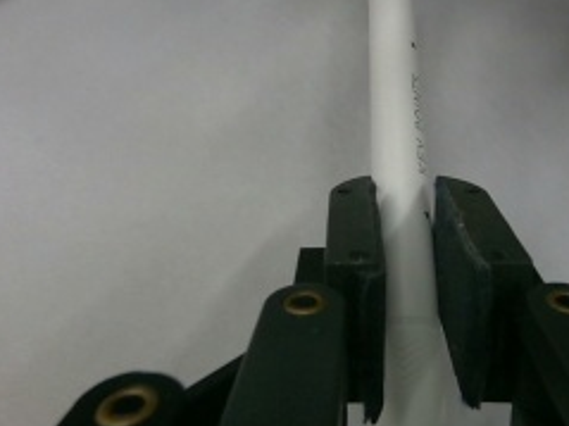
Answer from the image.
sensor-to-pixel (189, 151) distance (m): 0.15
the white pen at (398, 67) camera distance (m): 0.11
sensor-to-pixel (129, 351) distance (m): 0.13
estimated 3D distance, pixel (367, 348) to the white pen at (398, 67) (m): 0.07
